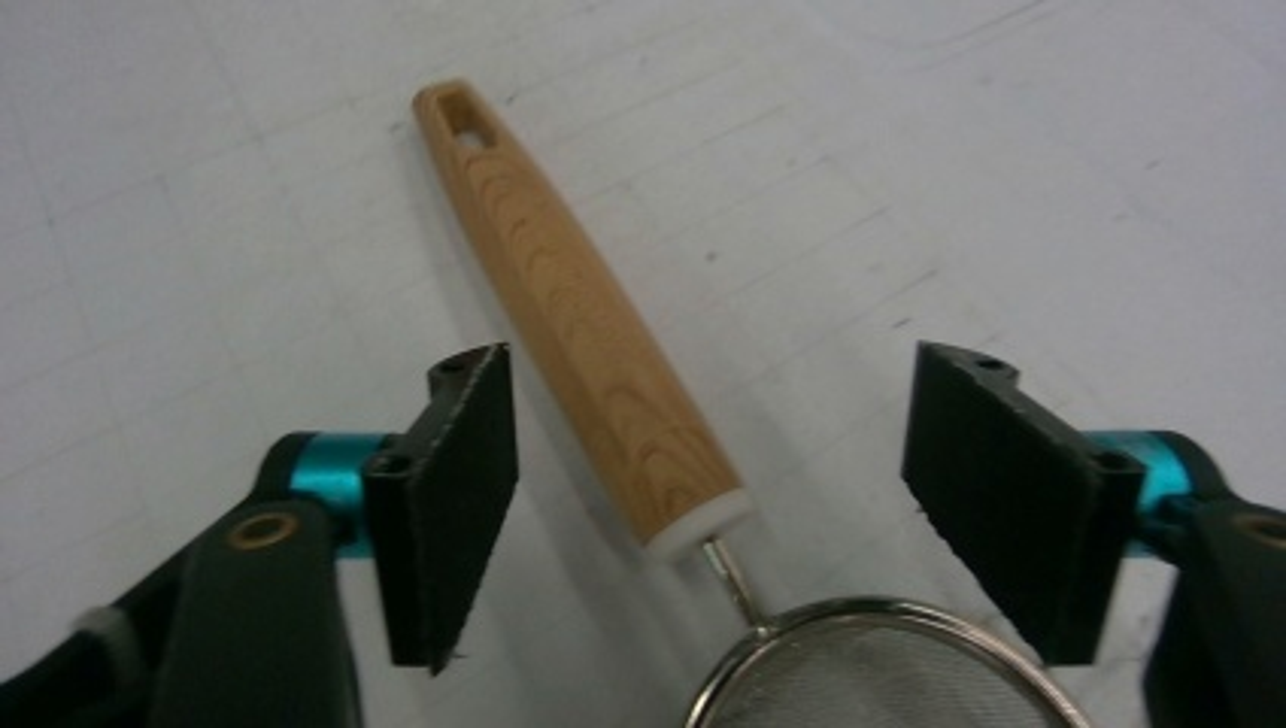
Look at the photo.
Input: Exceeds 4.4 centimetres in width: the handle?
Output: No
